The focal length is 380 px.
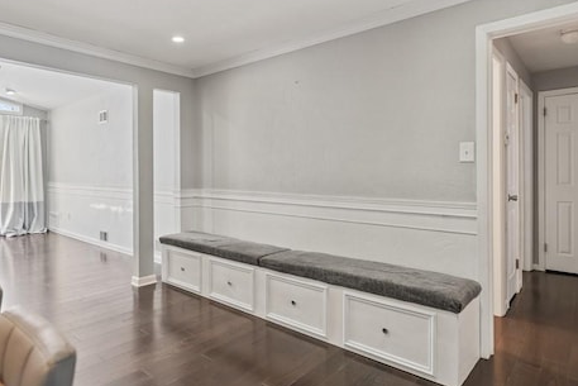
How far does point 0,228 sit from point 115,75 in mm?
5165

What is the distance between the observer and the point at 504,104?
339cm

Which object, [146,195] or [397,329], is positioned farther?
[146,195]

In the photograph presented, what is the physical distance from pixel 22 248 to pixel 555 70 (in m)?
7.84

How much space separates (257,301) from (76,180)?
17.1 ft

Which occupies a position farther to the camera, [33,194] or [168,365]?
[33,194]

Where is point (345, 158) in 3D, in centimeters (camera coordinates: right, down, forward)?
(48, -30, 332)

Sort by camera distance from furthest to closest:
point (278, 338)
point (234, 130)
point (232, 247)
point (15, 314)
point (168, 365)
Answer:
point (234, 130) → point (232, 247) → point (278, 338) → point (168, 365) → point (15, 314)

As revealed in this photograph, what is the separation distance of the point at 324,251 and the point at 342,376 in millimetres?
1220

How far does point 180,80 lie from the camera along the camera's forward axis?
4.47 metres

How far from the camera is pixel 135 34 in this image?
3.33 m

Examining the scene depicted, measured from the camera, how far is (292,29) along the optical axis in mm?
3336

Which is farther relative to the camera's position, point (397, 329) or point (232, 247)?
point (232, 247)

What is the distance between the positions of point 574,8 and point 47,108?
8.30 m

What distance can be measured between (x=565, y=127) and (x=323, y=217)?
10.8 ft

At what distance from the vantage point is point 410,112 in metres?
2.93

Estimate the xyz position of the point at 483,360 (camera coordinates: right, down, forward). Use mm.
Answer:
(1269, 1092, 2670)

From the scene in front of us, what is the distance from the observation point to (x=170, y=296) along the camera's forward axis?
375 cm

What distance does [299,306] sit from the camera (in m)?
2.99

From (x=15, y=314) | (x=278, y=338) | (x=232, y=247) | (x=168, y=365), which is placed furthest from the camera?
(x=232, y=247)

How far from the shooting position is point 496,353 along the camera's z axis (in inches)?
109

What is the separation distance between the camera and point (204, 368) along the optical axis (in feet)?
7.96

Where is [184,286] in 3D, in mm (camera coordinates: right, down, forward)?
(-1090, 960, 3928)
